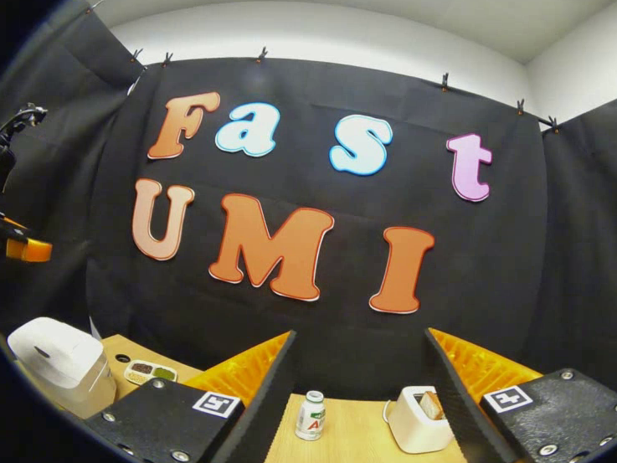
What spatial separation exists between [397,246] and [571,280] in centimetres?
65.8

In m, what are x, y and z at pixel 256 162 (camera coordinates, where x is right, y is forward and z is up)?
(-0.177, 0.858, 0.255)

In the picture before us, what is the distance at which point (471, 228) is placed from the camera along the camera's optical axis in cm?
77.6

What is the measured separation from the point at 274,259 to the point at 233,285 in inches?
6.76

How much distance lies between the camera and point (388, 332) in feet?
2.475

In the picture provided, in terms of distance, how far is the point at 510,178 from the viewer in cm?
80.1

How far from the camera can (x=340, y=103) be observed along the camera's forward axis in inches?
34.76

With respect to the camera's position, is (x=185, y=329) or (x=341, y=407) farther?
(x=185, y=329)

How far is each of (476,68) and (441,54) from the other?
13.42 inches

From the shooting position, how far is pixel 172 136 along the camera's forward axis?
2.976 ft

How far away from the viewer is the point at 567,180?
2.302 ft

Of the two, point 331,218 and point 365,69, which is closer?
point 331,218

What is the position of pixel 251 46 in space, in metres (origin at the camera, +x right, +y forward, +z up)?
(-0.494, 1.492, 1.485)

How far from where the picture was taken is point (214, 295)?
83.0cm

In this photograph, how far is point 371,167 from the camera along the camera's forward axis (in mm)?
826

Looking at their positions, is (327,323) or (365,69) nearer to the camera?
(327,323)

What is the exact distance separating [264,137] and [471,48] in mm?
2275

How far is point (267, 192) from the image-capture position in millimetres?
839

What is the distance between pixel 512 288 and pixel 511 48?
271.6 centimetres

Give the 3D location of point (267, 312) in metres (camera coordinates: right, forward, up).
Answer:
(-0.134, 0.799, -0.284)

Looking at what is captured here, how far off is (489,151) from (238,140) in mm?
942
